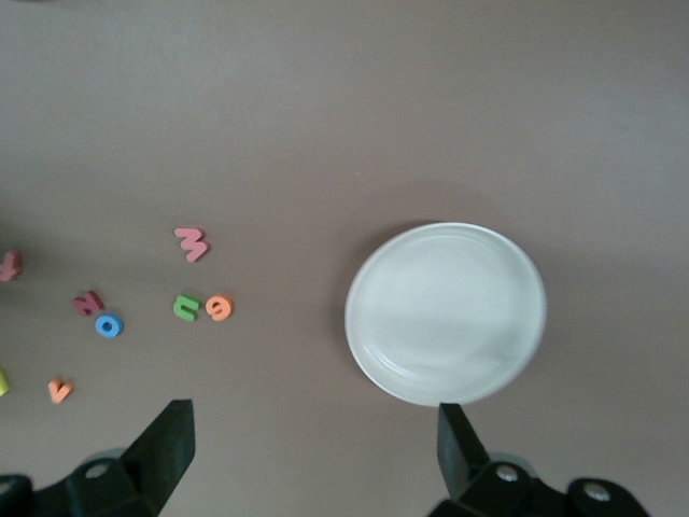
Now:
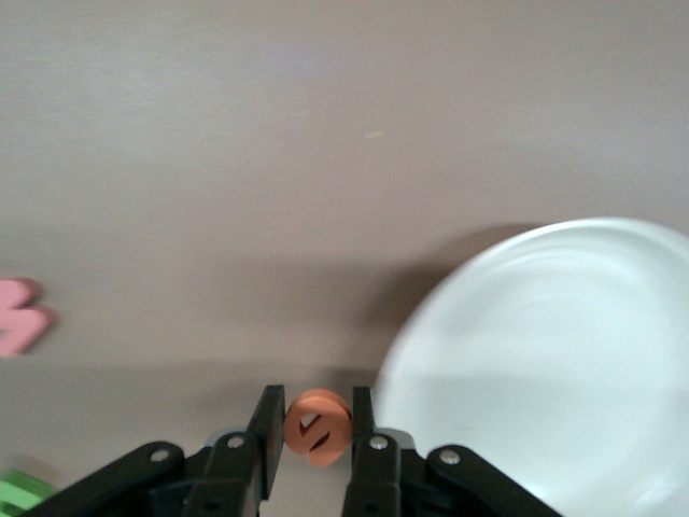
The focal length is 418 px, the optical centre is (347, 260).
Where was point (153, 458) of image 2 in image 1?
on the gripper
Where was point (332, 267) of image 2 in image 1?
[334, 234]
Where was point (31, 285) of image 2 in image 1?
[202, 232]
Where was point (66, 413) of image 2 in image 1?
[211, 289]
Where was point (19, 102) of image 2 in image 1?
[201, 152]
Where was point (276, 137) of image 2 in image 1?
[311, 171]
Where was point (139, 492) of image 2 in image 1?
on the gripper
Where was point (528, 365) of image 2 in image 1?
[429, 290]
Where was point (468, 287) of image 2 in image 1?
[396, 248]
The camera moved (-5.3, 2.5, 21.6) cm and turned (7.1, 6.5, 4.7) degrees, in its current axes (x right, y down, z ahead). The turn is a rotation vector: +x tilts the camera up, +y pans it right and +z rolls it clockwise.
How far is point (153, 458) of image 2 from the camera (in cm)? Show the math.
Same point in image 1: it moves with the camera, so can't triangulate
Estimated depth ≈ 10.7 cm
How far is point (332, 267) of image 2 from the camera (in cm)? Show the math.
Same point in image 1: (334, 234)
Lens distortion: small
Corrected for the turn = (334, 234) rotated by (-7.1, -6.5, -4.7) degrees = (286, 289)
Disparity in x = 286 - 332 = -46 px
Pixels from centre = 286 - 347 = -61 px
Depth = (focal length × move right - pixels from centre × move ahead) / disparity = (418 × (-5.3) - (-61) × 21.6) / (-46) = (-2215.4 - (-1317.6)) / (-46) = -897.8 / (-46) = 19.5 cm
